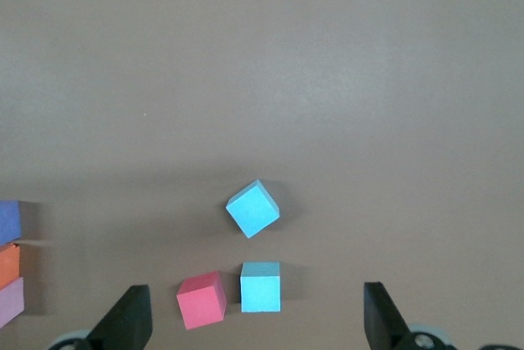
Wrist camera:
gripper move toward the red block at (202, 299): left by 0.110 metres, down by 0.207 metres and forward by 0.376 metres
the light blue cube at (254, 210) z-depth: 0.549 metres
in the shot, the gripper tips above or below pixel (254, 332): above
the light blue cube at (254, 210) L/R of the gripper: left
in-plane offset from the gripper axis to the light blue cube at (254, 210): left by 0.028 metres and down by 0.067 metres
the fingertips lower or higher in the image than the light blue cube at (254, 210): lower
